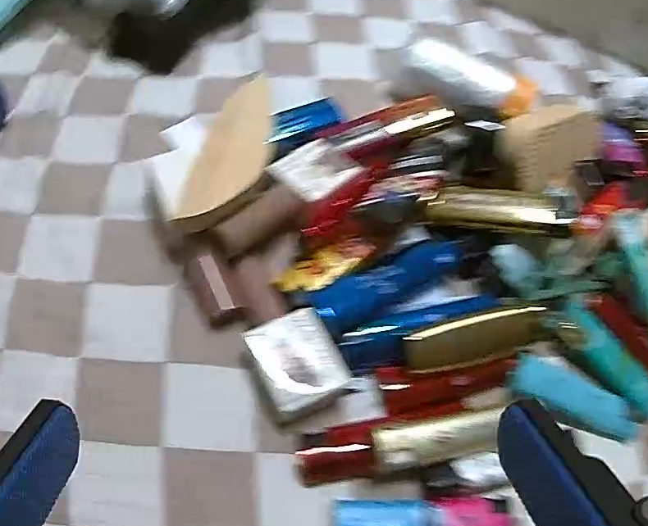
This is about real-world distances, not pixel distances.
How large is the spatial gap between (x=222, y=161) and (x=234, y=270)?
0.05m

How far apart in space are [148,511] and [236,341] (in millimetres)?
84

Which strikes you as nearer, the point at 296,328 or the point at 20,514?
the point at 20,514

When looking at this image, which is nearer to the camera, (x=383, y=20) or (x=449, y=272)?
(x=449, y=272)

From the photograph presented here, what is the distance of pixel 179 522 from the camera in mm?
175

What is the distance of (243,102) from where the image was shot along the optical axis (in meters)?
0.23

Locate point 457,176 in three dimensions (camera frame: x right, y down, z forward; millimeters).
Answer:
(71, -46, 259)

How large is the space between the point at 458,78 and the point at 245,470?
0.24 metres

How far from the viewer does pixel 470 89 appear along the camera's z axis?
10.77 inches

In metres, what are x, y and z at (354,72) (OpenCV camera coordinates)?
(0.022, -0.125, 0.315)

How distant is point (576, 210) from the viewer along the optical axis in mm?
241

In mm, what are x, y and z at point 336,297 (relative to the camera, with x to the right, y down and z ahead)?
(6, 15, 217)

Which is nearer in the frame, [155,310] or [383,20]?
[155,310]

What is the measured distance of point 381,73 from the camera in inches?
12.51

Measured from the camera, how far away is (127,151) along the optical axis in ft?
0.85

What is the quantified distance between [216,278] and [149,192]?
2.68 inches

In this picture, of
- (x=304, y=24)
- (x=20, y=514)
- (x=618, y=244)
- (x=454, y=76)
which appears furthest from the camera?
(x=304, y=24)

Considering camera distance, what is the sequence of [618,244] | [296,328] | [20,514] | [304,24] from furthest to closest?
1. [304,24]
2. [618,244]
3. [296,328]
4. [20,514]

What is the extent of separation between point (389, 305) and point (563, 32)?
0.33m

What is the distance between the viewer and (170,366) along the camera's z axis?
0.21 metres

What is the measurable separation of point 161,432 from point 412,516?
0.11m

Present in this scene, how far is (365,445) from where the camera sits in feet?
0.65

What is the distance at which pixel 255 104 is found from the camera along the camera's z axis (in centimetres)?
23.6
